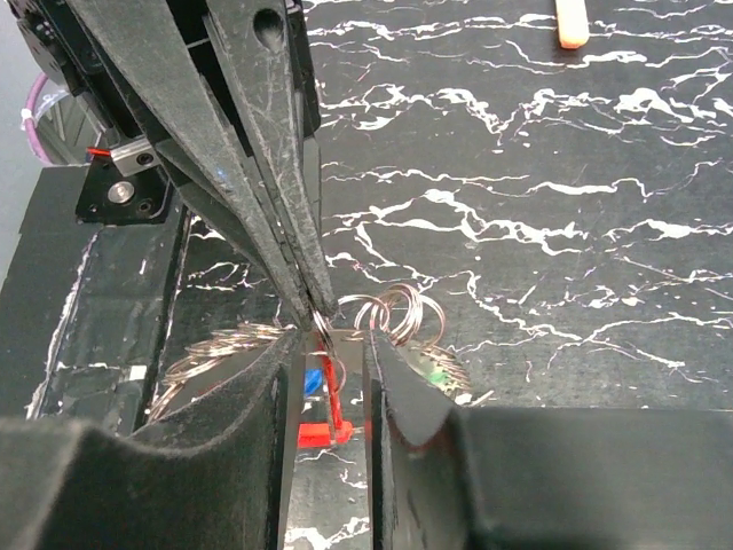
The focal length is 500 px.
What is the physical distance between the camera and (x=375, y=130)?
15.90 inches

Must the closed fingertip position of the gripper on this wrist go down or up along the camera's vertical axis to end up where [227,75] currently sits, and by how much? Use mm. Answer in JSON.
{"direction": "up", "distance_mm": 71}

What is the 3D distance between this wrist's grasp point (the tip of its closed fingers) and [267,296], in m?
0.20

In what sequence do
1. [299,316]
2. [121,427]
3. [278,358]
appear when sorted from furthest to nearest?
[121,427] → [299,316] → [278,358]

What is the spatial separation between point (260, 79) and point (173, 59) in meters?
0.02

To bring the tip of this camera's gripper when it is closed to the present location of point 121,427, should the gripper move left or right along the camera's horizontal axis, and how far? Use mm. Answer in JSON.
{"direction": "left", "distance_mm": 139}

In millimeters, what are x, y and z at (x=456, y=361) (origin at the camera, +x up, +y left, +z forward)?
(-54, -55, 309)

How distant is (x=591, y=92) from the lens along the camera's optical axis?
41.4 centimetres

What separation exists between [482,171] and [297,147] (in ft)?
0.89

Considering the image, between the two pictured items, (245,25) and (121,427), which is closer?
(245,25)

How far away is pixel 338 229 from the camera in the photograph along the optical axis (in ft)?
1.18

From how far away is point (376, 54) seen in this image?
0.45 meters

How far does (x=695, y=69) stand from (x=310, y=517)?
461mm

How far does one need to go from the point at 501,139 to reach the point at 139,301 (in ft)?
0.97

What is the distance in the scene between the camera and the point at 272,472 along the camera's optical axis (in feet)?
0.30

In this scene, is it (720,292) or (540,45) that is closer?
(720,292)

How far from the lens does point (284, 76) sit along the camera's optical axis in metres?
0.13

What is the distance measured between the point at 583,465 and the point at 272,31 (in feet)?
0.42

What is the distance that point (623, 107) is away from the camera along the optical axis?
40.5cm

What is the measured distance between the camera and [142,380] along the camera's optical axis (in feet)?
1.02

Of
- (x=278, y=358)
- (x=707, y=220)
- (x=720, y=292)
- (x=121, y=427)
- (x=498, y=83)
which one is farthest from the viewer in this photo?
(x=498, y=83)

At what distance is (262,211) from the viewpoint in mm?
138

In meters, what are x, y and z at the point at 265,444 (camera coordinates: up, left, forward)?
(-0.029, 0.018, 0.085)

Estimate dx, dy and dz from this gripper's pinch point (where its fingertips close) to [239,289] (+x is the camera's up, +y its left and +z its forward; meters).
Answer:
(0.009, 0.076, 0.190)

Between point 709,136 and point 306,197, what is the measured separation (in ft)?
1.26

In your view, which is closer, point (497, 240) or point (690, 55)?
point (497, 240)

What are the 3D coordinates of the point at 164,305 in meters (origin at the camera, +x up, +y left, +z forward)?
(-0.021, 0.139, 0.337)
